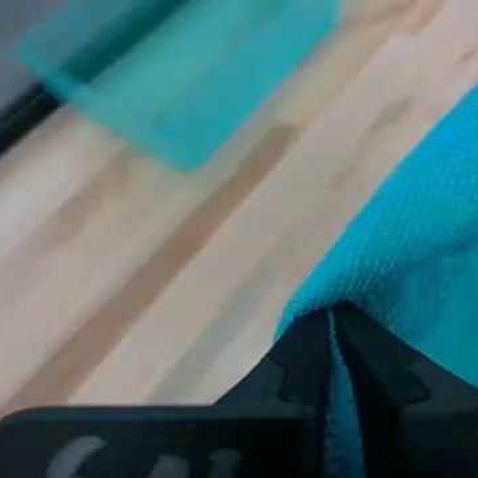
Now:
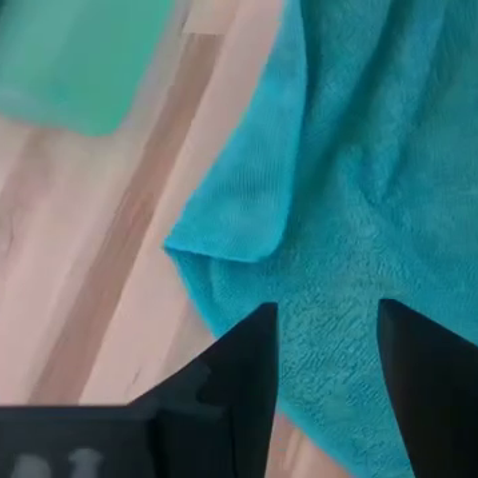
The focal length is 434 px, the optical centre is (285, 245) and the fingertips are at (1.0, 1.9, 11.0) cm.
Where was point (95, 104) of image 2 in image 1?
[184, 146]
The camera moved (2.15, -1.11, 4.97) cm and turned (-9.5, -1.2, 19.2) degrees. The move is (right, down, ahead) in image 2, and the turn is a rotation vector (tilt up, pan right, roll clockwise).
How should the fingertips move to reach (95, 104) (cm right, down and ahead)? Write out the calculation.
In image 1: (184, 146)
Lens distortion: small
With the camera's turn undone = (184, 146) rotated by (9.5, 1.2, -19.2) degrees = (149, 109)
Disparity in x = 149 - 95 = 54 px
Pixels from centre = 149 - 285 = -136 px
Depth = (focal length × move right - pixels from centre × move ahead) / disparity = (434 × 2.15 - (-136) × 4.97) / 54 = (933.1 - (-675.92)) / 54 = 1609.02 / 54 = 29.8 cm
Right of the camera ≈ -13.2 cm
Down from the camera ≈ -9.7 cm
Offset = (right, down, depth) - fingertips = (-13.2, -9.7, 29.8) - (1.0, 1.9, 11.0) = (-14.2, -11.6, 18.8) cm
Would closing now pinch that exact spot? no
